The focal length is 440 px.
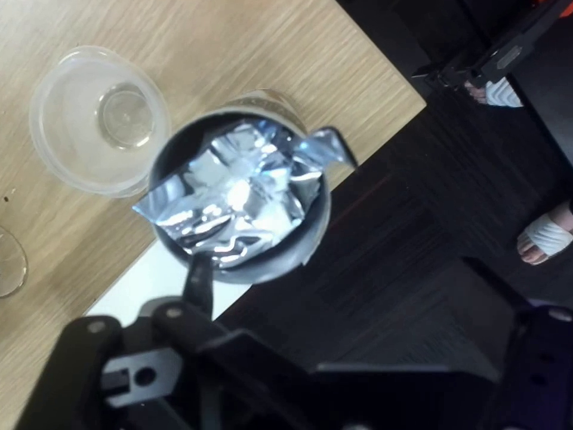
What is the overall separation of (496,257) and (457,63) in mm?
933

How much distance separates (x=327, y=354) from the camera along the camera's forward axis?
130.1cm

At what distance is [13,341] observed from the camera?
42.4 cm

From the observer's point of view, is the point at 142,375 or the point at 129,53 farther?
the point at 129,53

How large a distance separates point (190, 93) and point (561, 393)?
0.322 meters

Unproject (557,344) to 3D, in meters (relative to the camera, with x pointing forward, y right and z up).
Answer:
(0.103, 0.060, -0.029)

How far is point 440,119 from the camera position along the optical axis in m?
1.098

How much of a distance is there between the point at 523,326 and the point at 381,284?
1.147 metres

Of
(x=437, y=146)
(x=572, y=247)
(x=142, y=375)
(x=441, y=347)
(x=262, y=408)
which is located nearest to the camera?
(x=262, y=408)

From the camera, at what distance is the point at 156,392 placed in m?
0.113

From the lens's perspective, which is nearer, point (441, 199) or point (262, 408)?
point (262, 408)

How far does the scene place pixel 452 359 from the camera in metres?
1.311

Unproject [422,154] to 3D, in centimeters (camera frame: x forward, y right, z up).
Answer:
(112.3, 33.8, 15.1)

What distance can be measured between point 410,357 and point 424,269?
28.1 centimetres

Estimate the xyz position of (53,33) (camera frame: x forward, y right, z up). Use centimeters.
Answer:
(33.5, -18.5, 14.4)

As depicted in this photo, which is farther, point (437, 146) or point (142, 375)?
point (437, 146)

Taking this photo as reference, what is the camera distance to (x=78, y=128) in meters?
0.332

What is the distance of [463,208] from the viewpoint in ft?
3.834

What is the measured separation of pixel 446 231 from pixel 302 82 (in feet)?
3.108

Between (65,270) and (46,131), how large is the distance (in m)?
0.158

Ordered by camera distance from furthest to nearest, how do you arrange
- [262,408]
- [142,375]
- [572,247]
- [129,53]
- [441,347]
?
1. [441,347]
2. [572,247]
3. [129,53]
4. [142,375]
5. [262,408]

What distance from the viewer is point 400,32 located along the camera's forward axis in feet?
3.357

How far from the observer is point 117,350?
0.099 metres
